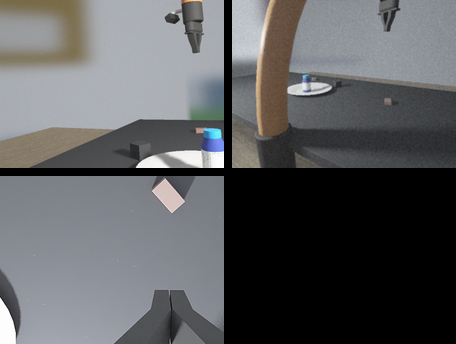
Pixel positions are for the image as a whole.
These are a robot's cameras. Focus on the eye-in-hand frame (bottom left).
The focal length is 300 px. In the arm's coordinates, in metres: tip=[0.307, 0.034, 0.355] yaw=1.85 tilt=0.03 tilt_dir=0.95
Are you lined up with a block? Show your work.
Block: pixel (168, 195)
Going straight down, the gripper lands at: (153, 202)
Error right in the picture: about 0.019 m
Error up in the picture: about 0.013 m
Picture right, in the arm's axes = (cos(yaw), sin(yaw)) = (cos(1.85), sin(1.85)) = (-0.276, 0.961)
Picture up, in the arm's axes = (-sin(yaw), cos(yaw)) = (-0.961, -0.276)
Move = error right * picture right + error up * picture up = 0.019 * (-0.276, 0.961) + 0.013 * (-0.961, -0.276) = (-0.018, 0.015) m
New position = tip + move = (0.307, 0.034) + (-0.018, 0.015) = (0.289, 0.049) m
Distance to move = sqrt((-0.018)^2 + 0.015^2) = 0.023 m
Lined up (within 0.02 m)? 0.023 >= 0.02, so no
